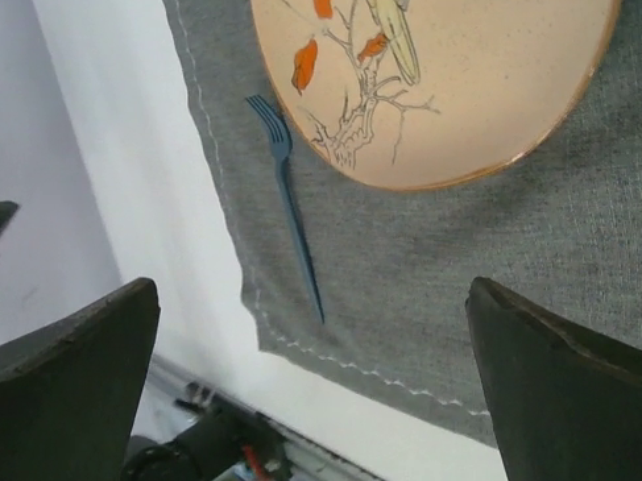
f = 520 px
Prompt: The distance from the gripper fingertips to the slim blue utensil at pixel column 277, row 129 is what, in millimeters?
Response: Approximately 232 millimeters.

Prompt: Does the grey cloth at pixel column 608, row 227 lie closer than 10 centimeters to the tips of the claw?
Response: No.

